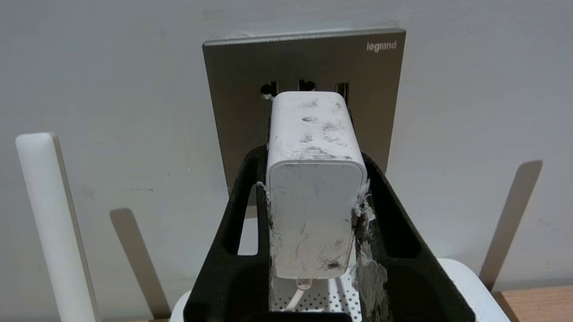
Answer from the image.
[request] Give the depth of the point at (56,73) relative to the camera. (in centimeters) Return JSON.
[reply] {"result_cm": 14.8}
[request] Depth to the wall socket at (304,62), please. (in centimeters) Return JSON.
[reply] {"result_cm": 15.0}
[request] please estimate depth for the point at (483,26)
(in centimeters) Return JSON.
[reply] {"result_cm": 15.9}
